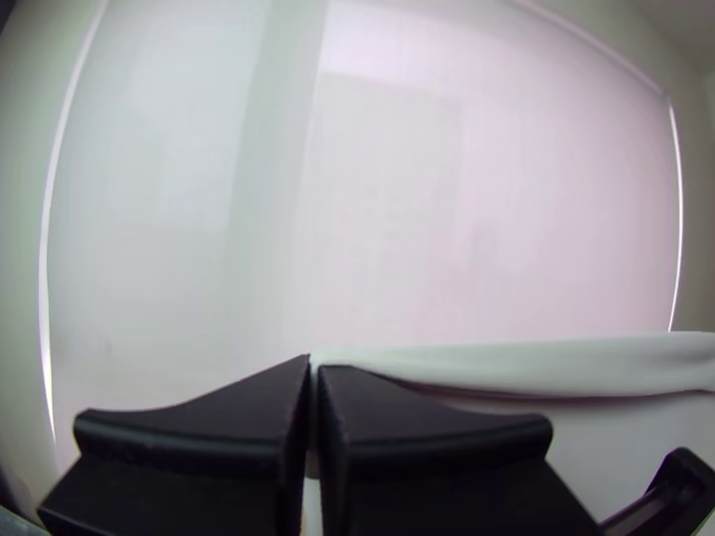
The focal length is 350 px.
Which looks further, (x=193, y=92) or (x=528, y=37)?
(x=528, y=37)

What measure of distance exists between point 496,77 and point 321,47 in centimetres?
39.7

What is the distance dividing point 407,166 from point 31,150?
93.4 centimetres

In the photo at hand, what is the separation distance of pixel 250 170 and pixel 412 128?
0.33 metres

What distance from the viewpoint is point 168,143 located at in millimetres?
589

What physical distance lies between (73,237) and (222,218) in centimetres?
37.4

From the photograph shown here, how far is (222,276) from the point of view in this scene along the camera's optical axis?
2.018ft

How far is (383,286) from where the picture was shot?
25.64 inches

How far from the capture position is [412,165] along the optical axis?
2.123ft

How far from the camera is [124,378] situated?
1.954 ft

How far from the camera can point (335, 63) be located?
0.62 m

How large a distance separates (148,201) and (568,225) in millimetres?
924

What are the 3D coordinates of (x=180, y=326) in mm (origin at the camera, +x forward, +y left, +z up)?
(608, 347, -116)

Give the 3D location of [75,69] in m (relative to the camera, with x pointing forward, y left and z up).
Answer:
(0.541, 0.696, 0.525)

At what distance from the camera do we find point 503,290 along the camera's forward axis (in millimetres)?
681

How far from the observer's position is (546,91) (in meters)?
0.67

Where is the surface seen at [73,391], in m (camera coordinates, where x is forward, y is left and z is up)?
(0.579, 0.675, -0.305)

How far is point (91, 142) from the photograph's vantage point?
0.56 m

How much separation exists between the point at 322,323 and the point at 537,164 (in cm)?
58.7

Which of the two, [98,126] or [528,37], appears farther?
[528,37]
